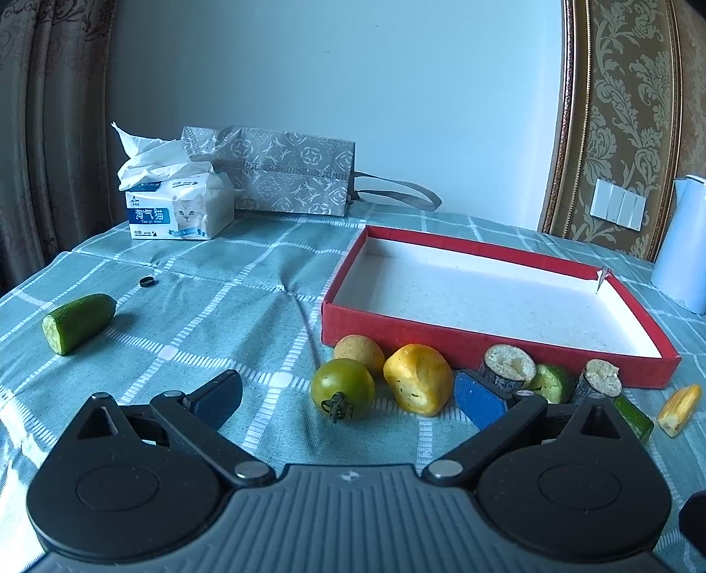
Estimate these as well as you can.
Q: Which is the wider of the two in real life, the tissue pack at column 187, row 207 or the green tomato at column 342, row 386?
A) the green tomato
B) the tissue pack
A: B
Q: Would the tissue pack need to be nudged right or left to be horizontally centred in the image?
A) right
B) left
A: A
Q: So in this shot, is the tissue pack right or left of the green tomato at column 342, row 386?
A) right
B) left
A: B
